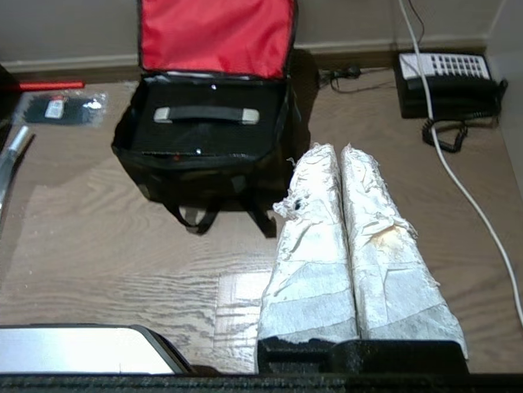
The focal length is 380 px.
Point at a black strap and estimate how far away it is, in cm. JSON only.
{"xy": [199, 228], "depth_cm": 76.9}
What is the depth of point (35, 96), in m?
0.960
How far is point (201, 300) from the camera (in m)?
0.708
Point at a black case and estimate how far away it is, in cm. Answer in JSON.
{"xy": [199, 163], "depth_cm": 65.5}
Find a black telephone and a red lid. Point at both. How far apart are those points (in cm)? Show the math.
Black telephone: at (467, 93), depth ≈ 81.8 cm
Red lid: at (218, 25), depth ≈ 74.6 cm
Offset across the image ≈ 53.2 cm
Depth offset = 81.8 - 74.6 = 7.2 cm
Straight-line distance = sqrt(offset across the image^2 + depth offset^2) = sqrt(53.2^2 + 7.2^2) = 53.7 cm
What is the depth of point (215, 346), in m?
0.670
